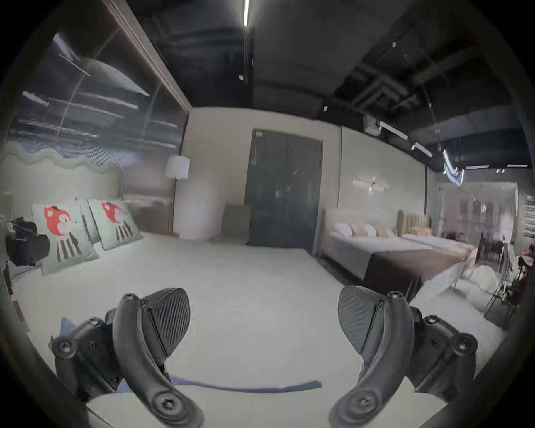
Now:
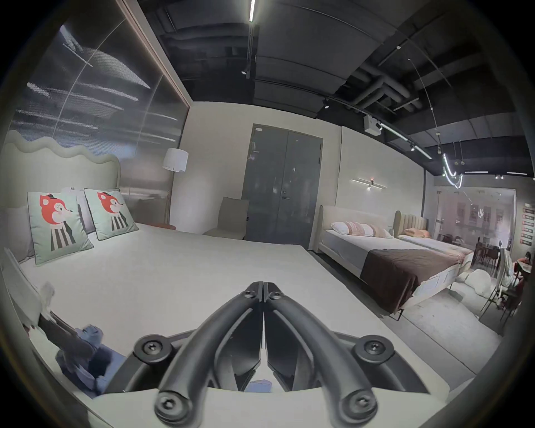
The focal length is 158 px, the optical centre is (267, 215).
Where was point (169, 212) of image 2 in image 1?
[172, 219]
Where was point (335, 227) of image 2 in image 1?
[338, 229]
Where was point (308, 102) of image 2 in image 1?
[307, 104]
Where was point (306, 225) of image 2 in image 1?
[309, 228]
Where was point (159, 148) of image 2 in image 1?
[160, 156]
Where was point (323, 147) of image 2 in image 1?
[324, 149]
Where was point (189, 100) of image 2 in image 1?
[188, 106]
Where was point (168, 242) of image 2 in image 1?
[172, 250]
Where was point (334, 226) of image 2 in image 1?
[337, 228]
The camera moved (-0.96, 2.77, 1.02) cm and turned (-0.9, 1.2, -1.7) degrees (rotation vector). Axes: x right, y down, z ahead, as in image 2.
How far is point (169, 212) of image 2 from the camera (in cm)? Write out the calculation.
Same point in image 1: (172, 219)
Lens distortion: too large to triangulate
Depth ≈ 264.0 cm
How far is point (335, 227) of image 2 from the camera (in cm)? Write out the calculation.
Same point in image 1: (338, 229)
Lens distortion: small
With the camera's turn undone = (338, 229) rotated by (0.9, -1.2, 1.7) degrees = (334, 228)
Parallax in x = 334 - 335 = -1 px, too small to triangulate
Depth ≈ 270.0 cm
